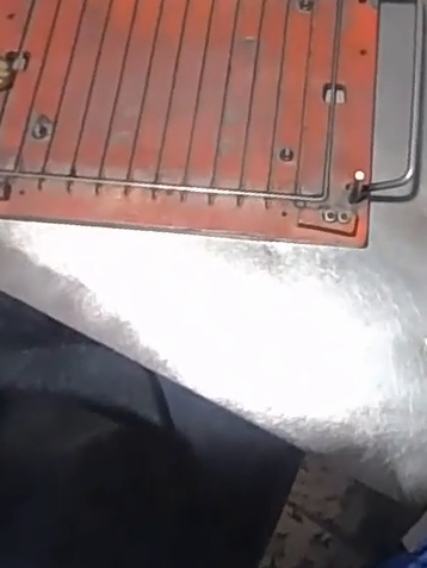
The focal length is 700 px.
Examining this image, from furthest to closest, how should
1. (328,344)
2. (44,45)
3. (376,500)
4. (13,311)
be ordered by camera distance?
(376,500)
(13,311)
(44,45)
(328,344)

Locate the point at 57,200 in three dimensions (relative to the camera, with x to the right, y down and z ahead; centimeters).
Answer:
(-10.8, -6.1, 51.8)

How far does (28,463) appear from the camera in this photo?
1.339 ft

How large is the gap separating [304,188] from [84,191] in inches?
6.15

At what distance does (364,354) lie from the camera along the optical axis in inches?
19.33

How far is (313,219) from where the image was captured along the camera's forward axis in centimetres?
48.3

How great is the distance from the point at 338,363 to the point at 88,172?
0.728 feet

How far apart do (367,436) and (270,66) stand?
0.273 metres

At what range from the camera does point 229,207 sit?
1.646 feet

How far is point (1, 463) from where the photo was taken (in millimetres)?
394

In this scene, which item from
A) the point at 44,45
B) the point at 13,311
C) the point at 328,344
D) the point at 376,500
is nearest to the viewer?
the point at 328,344

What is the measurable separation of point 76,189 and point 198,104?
106mm

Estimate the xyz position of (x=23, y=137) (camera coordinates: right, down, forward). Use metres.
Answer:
(-0.138, -0.109, 0.532)

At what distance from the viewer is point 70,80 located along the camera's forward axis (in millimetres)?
541

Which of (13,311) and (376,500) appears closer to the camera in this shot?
(13,311)

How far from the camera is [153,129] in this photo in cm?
52.2

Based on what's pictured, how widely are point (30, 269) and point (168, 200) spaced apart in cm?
10.5

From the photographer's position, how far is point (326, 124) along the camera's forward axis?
513 millimetres

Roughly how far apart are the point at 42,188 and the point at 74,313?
0.090 meters

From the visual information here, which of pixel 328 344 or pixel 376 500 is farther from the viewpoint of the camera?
pixel 376 500

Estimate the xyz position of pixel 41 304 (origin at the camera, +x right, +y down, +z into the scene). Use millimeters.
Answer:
(-115, 10, 519)

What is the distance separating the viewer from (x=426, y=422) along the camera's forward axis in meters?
0.474
